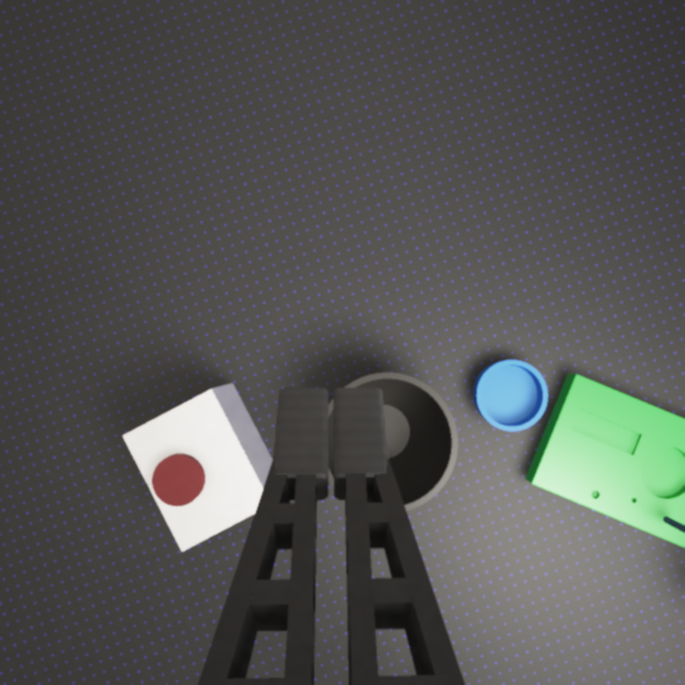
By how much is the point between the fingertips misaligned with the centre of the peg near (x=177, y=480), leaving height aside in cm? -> 15.7
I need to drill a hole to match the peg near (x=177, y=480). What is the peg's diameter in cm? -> 4.0
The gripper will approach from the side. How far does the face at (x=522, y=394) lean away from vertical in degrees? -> 90
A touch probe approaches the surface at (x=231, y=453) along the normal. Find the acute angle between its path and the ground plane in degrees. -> 90
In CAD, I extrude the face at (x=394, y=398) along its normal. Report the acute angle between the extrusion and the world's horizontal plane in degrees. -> 41
